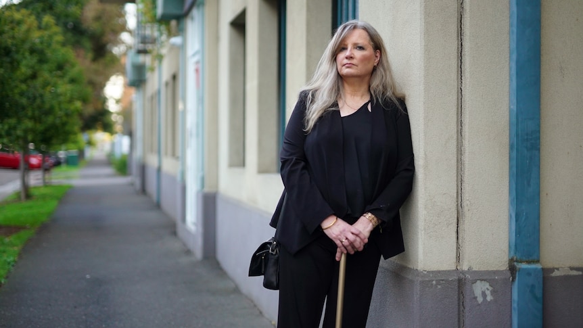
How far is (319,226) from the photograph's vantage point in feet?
11.1

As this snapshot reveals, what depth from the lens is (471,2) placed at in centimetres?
369

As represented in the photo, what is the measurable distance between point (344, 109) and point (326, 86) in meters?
0.14

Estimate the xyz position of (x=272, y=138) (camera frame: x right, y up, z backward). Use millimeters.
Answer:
(-188, 251, -7145)

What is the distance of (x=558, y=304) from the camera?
3811mm

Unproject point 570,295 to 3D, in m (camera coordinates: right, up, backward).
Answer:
(1.46, -0.69, -3.82)

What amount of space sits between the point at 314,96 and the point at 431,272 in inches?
41.9

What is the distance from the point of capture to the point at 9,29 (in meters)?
11.8

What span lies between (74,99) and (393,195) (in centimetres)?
1792

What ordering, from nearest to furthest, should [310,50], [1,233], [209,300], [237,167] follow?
[310,50] < [209,300] < [237,167] < [1,233]

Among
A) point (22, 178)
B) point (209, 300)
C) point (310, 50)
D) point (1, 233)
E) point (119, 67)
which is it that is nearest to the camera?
point (310, 50)

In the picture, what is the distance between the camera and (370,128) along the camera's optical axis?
3.51 metres

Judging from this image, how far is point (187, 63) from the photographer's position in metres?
11.6

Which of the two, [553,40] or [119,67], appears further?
[119,67]

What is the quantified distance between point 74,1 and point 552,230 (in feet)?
56.8

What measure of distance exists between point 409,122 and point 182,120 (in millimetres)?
8643

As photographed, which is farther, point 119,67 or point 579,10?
point 119,67

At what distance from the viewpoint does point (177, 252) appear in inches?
412

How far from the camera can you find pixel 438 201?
371 cm

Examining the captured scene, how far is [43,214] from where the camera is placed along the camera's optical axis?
1543cm

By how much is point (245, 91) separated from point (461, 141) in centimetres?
448

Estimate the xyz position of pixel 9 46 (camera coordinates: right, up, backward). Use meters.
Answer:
(-4.49, 1.88, -11.67)

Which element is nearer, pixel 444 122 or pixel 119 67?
pixel 444 122
